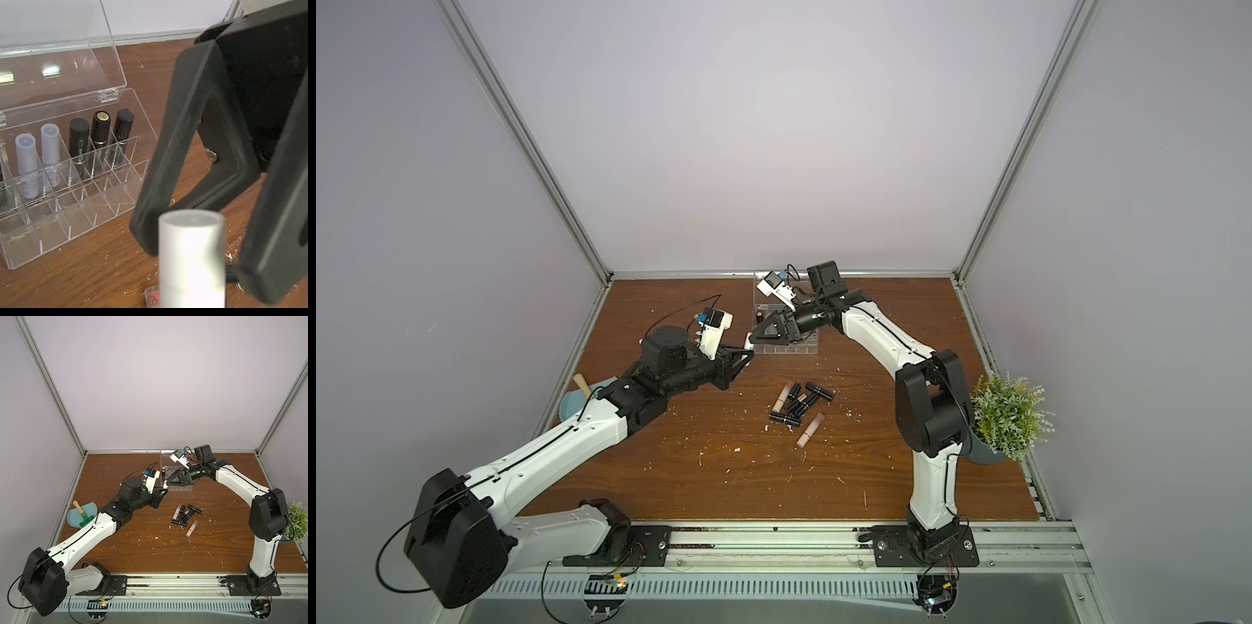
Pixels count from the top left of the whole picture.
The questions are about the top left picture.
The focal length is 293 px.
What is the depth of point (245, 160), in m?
0.136
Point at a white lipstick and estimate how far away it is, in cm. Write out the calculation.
Pixel: (190, 274)
Endpoints: (160, 306), (225, 306)
Size in the image = 225 − 160 = 65 px
Actual size ≈ 1.7 cm
Depth = focal length × actual size ÷ size in the image = 293 × 1.7 ÷ 65 = 7.7 cm
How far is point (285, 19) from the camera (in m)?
0.098
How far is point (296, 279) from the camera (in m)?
0.075
